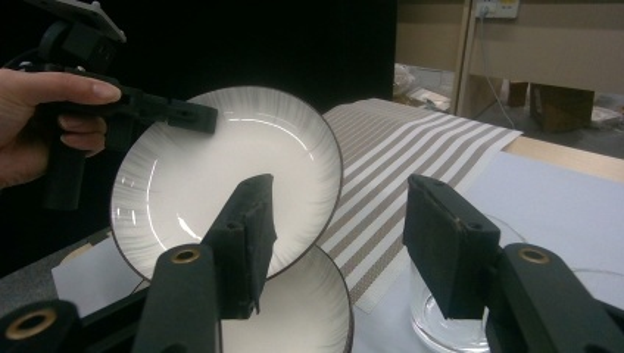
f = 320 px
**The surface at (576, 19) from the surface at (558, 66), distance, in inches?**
Approximately 7.5 inches.

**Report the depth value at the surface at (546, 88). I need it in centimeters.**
Looks like 160.9 centimeters.

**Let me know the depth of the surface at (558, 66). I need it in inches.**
The surface at (558, 66) sits about 54.0 inches away.

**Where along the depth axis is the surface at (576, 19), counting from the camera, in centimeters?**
Depth: 124.6 centimeters.

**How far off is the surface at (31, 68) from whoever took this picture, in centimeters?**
Estimated at 23.5 centimeters.

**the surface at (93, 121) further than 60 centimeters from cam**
No.

